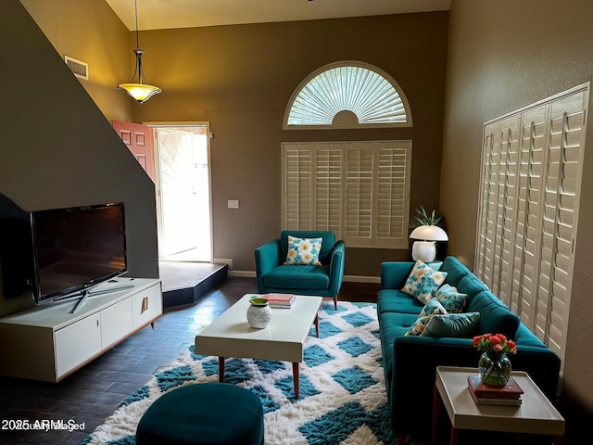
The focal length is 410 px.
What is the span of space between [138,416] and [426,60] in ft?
16.7

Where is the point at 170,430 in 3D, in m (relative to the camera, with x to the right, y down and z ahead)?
(-0.57, 0.94, 1.84)

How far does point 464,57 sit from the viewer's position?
4.42 meters

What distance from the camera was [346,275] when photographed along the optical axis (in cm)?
585

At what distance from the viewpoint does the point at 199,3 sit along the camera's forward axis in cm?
536

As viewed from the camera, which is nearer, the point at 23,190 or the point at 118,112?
the point at 23,190

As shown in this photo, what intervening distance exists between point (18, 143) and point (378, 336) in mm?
3305

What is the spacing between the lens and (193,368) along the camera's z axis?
316 cm

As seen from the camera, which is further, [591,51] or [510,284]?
[510,284]

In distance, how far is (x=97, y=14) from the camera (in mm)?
5328

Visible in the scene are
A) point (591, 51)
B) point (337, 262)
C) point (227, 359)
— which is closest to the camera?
point (591, 51)

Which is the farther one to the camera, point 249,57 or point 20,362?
point 249,57

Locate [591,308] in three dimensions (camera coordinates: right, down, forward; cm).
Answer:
(142, 41, 195)

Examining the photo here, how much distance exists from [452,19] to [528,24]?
2504 mm

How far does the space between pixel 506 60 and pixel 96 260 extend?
3.73 metres

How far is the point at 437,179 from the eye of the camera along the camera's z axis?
18.0 ft

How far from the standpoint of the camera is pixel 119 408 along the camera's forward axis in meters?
2.62

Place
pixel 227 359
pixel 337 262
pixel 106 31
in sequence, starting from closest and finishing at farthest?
pixel 227 359 < pixel 337 262 < pixel 106 31

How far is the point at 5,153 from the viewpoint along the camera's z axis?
2797mm

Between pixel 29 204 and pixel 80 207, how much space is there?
0.35m

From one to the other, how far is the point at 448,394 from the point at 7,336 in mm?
2786

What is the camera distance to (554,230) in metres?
2.36

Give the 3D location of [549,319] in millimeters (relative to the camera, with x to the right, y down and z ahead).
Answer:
(1488, 568, 2387)
